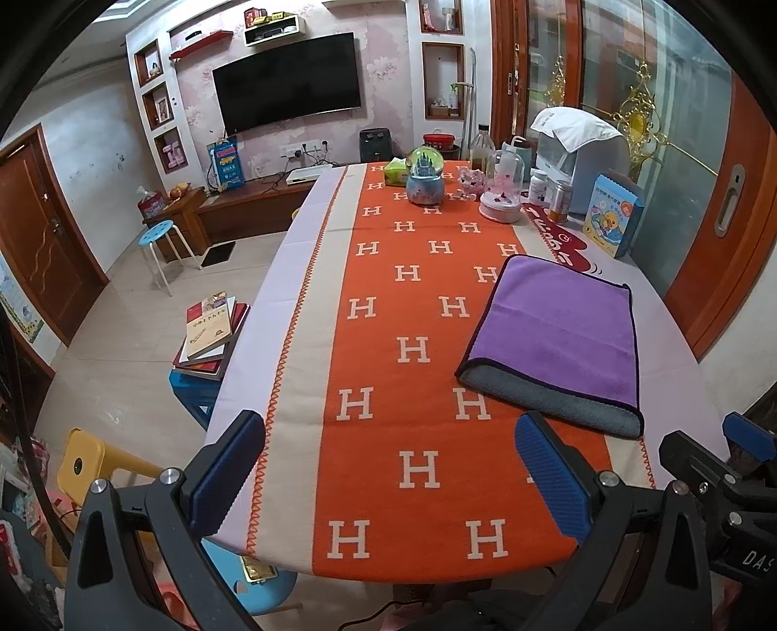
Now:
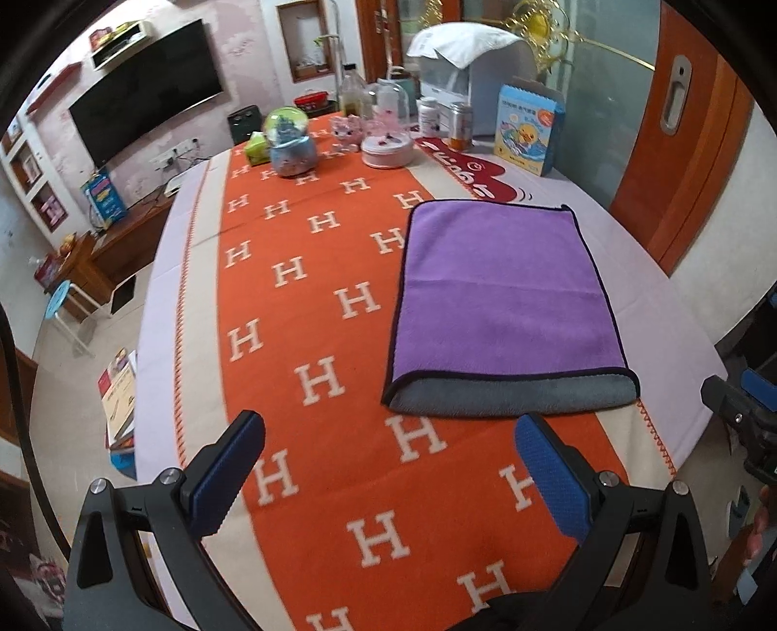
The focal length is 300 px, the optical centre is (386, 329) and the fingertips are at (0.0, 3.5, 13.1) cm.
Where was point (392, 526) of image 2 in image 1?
[433, 462]
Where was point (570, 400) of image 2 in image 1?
[587, 416]
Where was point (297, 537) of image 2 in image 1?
[356, 451]
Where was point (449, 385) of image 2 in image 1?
[503, 376]
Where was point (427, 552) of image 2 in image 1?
[452, 491]
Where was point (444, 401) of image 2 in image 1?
[497, 386]
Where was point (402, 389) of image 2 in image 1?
[471, 368]
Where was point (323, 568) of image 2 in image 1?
[366, 480]
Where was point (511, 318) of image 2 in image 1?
[558, 350]
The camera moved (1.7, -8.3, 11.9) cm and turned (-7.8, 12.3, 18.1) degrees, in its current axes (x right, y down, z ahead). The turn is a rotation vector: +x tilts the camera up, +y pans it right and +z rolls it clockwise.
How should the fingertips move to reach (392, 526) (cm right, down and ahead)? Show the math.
In image 1: (433, 462)
Lens distortion: too large to triangulate
Depth ~ 23.1 cm
Right of the camera ~ 0.5 cm
Down from the camera ~ 18.1 cm
Offset = (right, down, depth) - fingertips = (0.5, 18.1, 23.1) - (0.0, 3.5, 13.1) = (0.5, 14.6, 10.0) cm
Between the fingers? no
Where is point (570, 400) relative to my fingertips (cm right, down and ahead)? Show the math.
In image 1: (587, 416)
Lens distortion: too large to triangulate
Depth ~ 26.3 cm
Right of the camera ~ 19.2 cm
Down from the camera ~ 7.5 cm
Offset = (right, down, depth) - fingertips = (19.2, 7.5, 26.3) - (0.0, 3.5, 13.1) = (19.2, 4.0, 13.2) cm
Between the fingers? no
